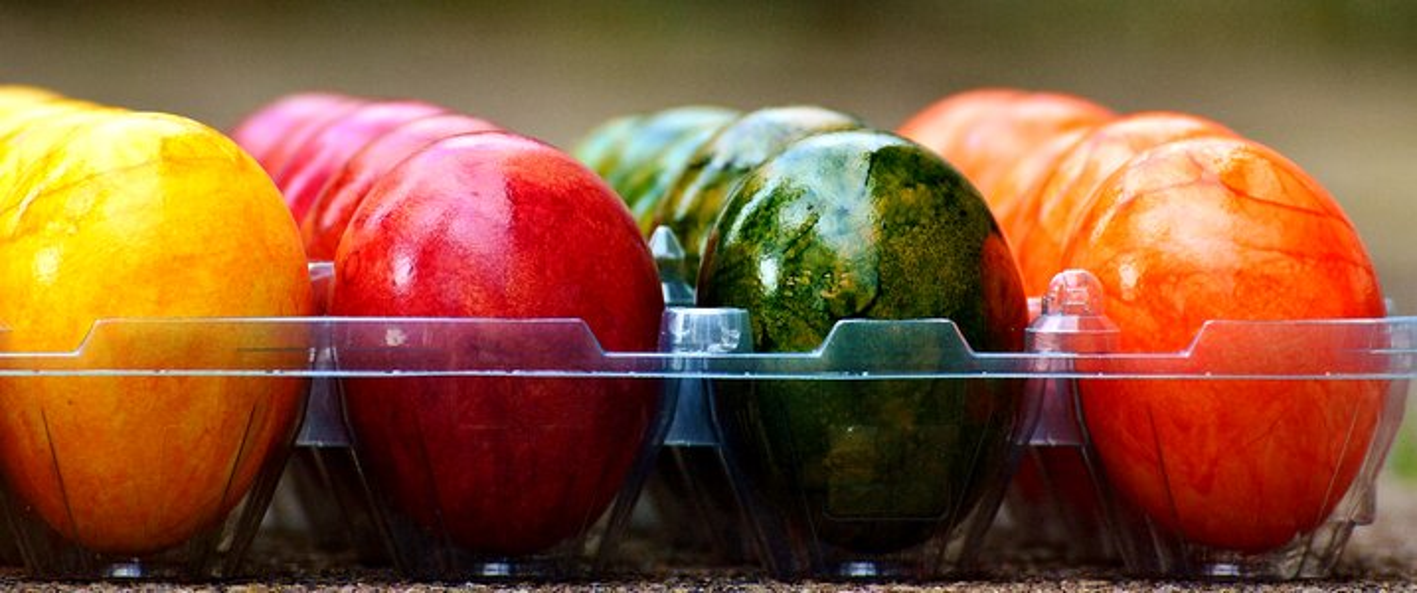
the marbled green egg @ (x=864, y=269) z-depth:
41.8 centimeters
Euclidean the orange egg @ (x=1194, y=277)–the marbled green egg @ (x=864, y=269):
4.5 centimeters
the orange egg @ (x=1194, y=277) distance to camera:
42.4 centimeters
